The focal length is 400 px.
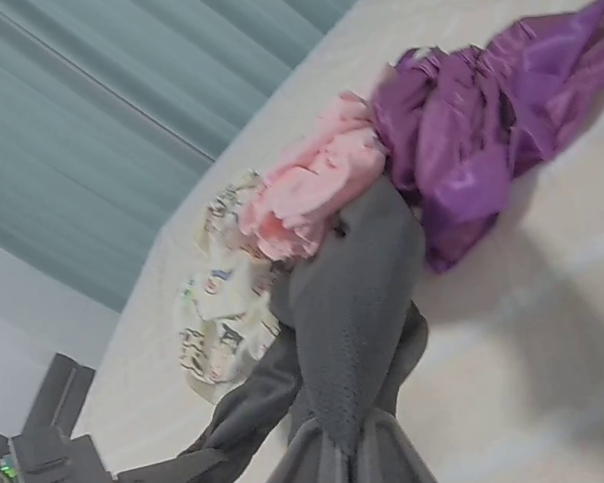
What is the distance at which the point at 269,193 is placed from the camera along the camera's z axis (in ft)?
1.159

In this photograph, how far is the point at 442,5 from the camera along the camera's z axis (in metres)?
0.520

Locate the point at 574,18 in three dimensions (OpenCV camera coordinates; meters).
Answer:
(0.192, -0.156, 0.220)

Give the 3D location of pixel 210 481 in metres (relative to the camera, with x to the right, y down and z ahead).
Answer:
(-0.061, 0.155, 0.239)

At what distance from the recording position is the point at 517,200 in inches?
9.73

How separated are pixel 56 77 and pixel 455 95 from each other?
6.535ft

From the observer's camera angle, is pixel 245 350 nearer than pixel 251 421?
No

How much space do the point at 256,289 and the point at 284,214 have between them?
0.076 meters

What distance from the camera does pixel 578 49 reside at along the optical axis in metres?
0.222

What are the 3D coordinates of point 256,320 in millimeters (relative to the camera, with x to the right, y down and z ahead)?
(-41, 70, 357)

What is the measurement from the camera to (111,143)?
1.907 m

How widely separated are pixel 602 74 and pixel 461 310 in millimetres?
184

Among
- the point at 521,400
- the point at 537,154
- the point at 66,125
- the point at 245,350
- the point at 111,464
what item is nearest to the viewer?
the point at 521,400

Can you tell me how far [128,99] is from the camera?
1.726 m

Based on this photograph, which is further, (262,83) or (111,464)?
(262,83)

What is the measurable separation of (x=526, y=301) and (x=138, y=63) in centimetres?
182.9

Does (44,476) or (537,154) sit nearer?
(44,476)

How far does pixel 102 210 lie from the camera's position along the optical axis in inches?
87.80

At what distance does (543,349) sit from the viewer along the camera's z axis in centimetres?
18.6

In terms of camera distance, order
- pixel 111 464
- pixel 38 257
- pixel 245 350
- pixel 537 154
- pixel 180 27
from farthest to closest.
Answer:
pixel 38 257 > pixel 180 27 > pixel 111 464 > pixel 245 350 > pixel 537 154

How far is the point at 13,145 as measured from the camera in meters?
1.929

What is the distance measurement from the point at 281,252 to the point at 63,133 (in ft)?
6.624

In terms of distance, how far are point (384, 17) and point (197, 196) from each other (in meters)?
0.938
